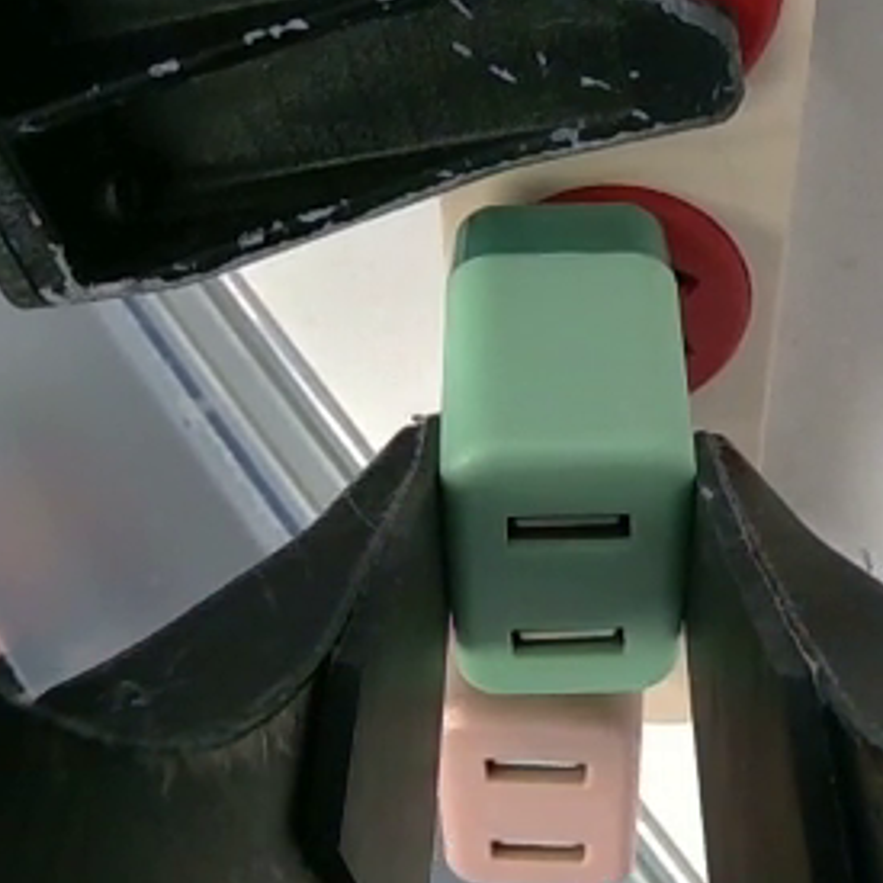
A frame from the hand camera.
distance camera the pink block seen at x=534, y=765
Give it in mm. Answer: Estimated at 161 mm.
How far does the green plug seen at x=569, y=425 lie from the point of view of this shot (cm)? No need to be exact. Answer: I'd say 13 cm.
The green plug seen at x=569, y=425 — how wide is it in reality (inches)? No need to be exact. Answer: My estimate is 1 in.
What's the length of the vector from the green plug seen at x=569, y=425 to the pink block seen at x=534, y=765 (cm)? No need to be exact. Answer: Roughly 6 cm.
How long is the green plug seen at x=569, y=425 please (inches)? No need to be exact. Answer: 2 in.
